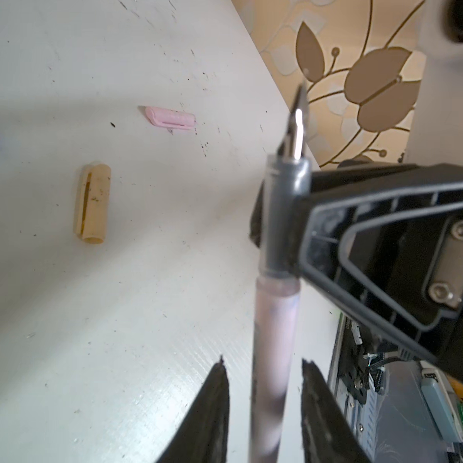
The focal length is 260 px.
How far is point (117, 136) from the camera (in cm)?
22.6
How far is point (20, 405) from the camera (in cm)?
13.2
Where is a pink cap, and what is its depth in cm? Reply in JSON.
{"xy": [171, 117], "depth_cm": 27.7}
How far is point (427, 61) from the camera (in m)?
0.11
